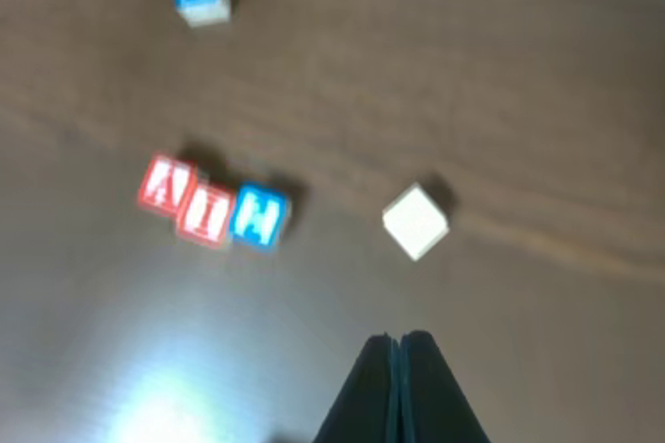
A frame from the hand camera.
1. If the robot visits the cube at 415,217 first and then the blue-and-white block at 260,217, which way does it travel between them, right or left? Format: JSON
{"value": "left"}
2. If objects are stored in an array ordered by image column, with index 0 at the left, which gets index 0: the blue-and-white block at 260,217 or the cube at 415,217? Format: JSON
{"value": "the blue-and-white block"}
